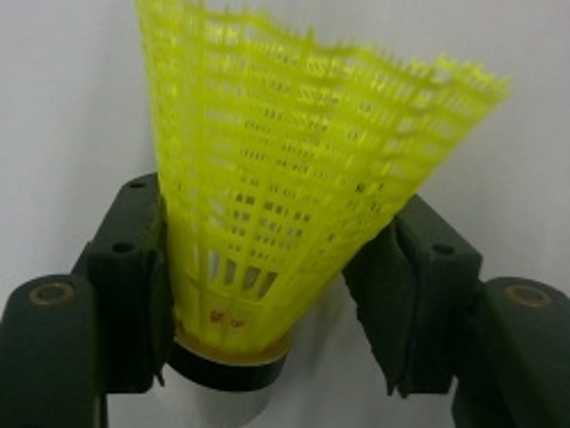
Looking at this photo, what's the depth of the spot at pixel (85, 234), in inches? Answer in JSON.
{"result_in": 5.0}
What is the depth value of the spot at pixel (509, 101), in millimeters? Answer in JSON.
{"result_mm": 113}
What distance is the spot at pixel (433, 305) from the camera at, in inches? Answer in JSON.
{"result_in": 3.1}
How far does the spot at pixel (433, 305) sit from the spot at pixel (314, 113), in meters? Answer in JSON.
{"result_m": 0.035}
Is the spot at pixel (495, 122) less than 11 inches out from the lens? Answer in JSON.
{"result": true}
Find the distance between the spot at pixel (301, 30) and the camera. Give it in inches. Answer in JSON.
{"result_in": 4.7}
